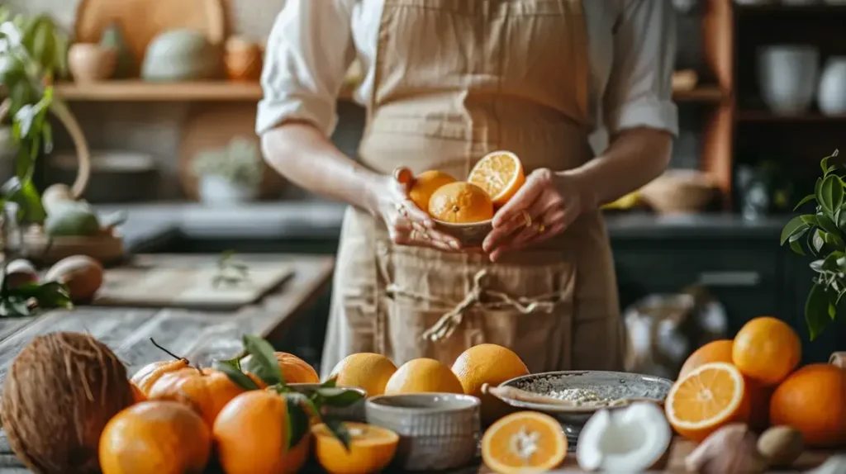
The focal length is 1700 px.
Prompt: Does the width of the halved orange seen at (x=707, y=400) exceed 0.2 m?
Response: No.

Prompt: What is the distance between the camera and the speckled ceramic plate seen at (x=589, y=383)?
Response: 1.56 m.

Prompt: Could you estimate how far the coconut seen at (x=624, y=439) is from the camera?
Response: 1.33 m.

Prompt: Please determine how far apart the halved orange seen at (x=707, y=400) and the speckled ceramic plate seen at (x=589, y=383) are.
Response: 0.16 m.

